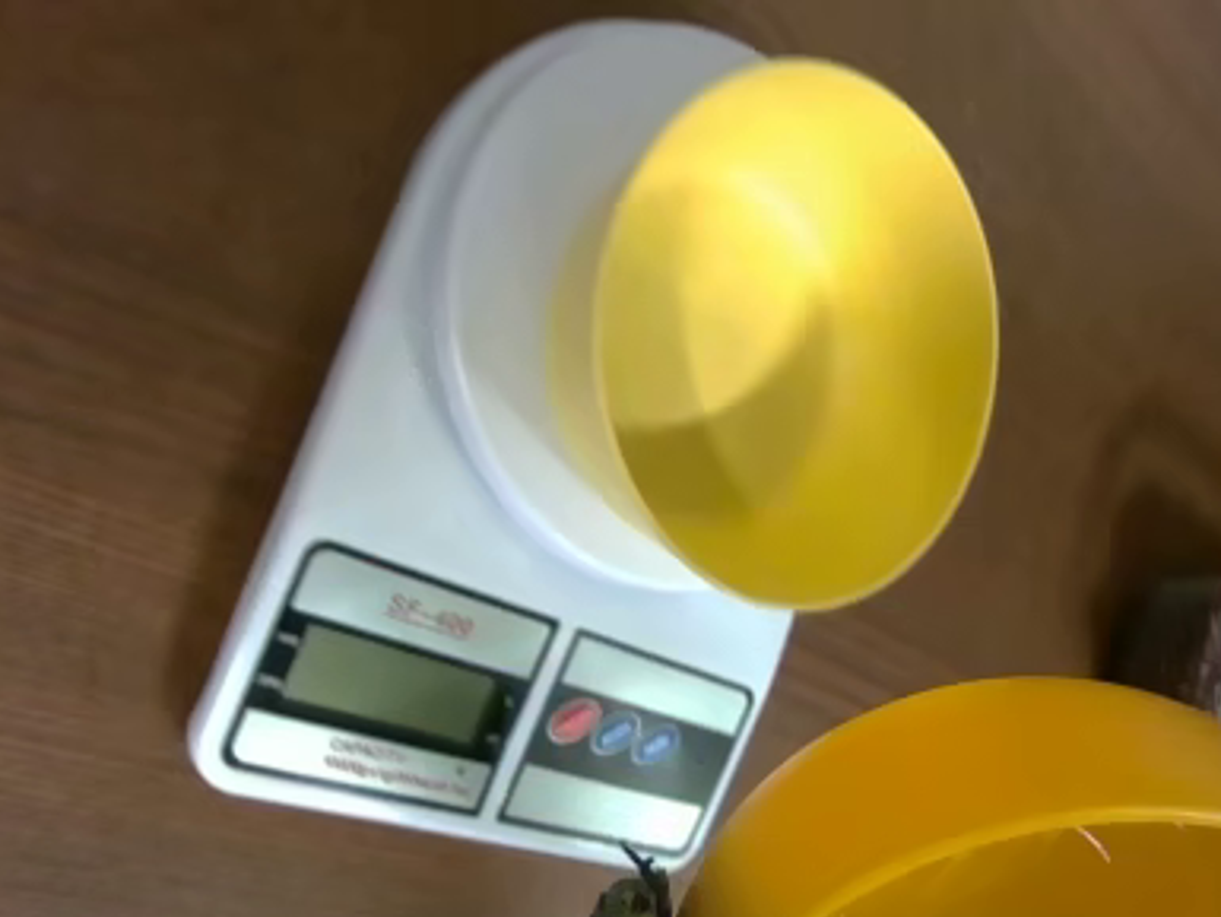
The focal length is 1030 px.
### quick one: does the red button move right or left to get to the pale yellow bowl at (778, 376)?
right

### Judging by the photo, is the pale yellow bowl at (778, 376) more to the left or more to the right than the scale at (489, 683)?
right

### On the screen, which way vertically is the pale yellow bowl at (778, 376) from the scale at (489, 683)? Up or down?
up

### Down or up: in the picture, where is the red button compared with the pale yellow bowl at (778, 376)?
down

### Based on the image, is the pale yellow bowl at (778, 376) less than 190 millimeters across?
yes

